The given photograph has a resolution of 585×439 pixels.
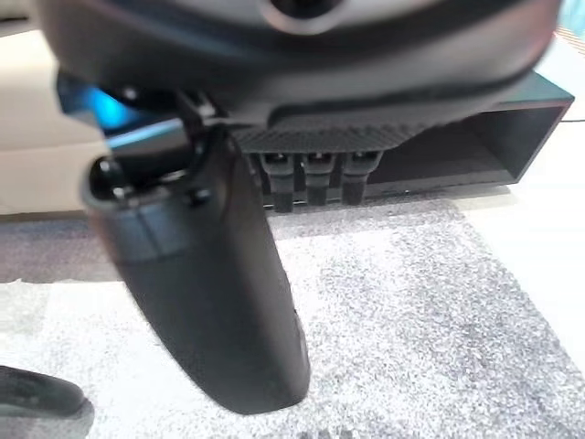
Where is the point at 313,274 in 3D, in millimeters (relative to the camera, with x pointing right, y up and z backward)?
(37, -82, -480)

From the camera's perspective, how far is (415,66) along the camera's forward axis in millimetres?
44

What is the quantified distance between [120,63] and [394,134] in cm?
5.9

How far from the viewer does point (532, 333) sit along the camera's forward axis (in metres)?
0.390

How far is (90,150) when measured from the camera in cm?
40.7

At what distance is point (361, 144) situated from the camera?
0.077 metres

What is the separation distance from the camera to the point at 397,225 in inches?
20.95

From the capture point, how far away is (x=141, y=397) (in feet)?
1.268

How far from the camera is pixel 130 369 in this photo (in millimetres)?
411

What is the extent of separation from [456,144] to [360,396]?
539 mm

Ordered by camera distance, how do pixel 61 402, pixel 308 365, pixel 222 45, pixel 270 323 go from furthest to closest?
1. pixel 61 402
2. pixel 308 365
3. pixel 270 323
4. pixel 222 45

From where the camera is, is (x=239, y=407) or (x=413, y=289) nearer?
(x=239, y=407)

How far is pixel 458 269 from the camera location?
461 mm

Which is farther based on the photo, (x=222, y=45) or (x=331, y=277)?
(x=331, y=277)

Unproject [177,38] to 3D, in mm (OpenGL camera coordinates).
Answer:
(-17, 27, -40)

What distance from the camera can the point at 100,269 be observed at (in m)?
0.537

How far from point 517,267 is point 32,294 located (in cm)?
85.3

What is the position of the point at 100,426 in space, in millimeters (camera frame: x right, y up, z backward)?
(-256, -267, -368)

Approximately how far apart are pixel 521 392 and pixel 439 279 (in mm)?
171

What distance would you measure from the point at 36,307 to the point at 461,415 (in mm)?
686

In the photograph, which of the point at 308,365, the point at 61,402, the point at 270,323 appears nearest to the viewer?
the point at 270,323

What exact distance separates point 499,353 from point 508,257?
173 millimetres

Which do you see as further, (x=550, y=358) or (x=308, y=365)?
(x=550, y=358)
